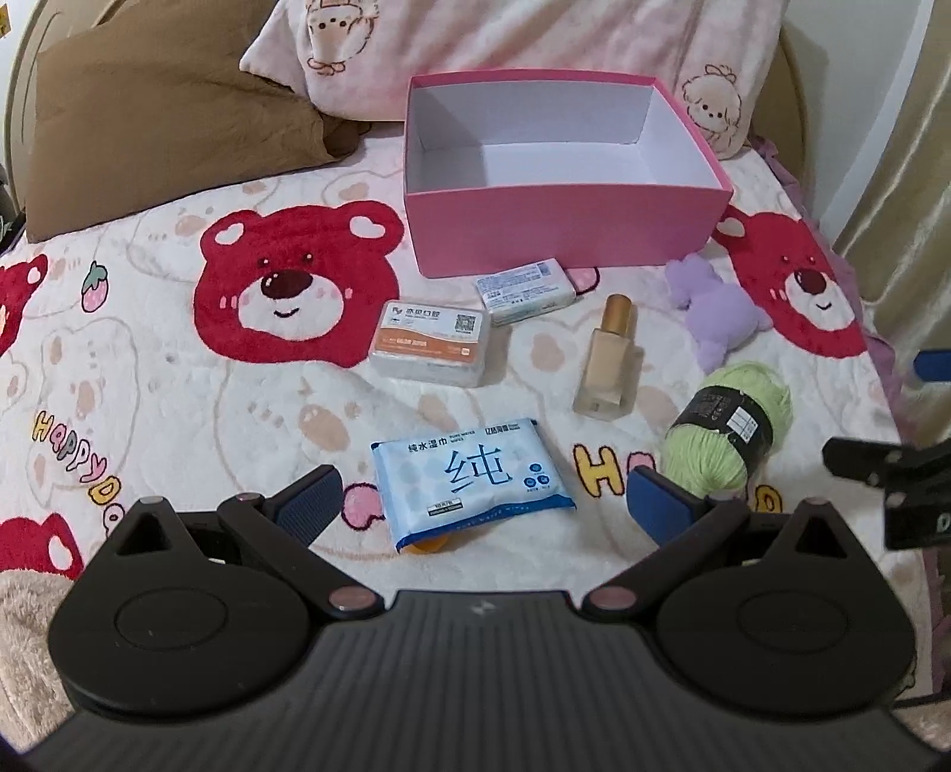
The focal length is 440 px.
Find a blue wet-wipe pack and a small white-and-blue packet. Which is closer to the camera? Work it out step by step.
Blue wet-wipe pack: at (472, 475), depth ≈ 27.1 cm
Small white-and-blue packet: at (526, 291), depth ≈ 35.4 cm
Compare the depths: 27.1 < 35.4
Closer: blue wet-wipe pack
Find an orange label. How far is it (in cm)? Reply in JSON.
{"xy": [430, 344], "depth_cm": 31.9}
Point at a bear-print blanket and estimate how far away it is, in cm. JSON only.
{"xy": [178, 369], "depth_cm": 32.0}
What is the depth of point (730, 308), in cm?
33.6
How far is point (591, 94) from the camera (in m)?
0.401
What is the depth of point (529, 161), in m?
0.444
